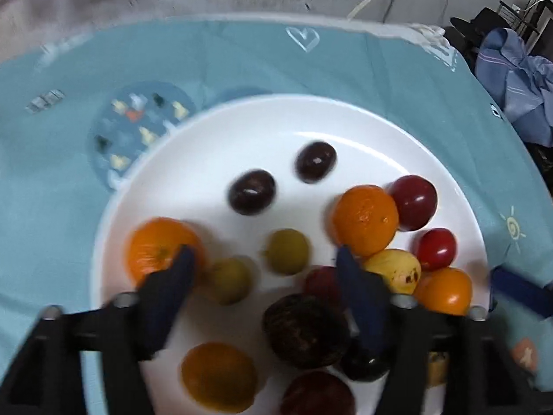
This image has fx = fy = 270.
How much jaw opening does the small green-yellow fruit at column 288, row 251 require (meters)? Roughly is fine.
0.03
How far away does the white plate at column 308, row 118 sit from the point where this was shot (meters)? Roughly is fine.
0.20
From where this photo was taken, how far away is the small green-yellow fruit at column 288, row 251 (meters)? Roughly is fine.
0.15
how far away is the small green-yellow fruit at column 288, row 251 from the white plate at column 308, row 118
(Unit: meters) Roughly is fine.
0.10
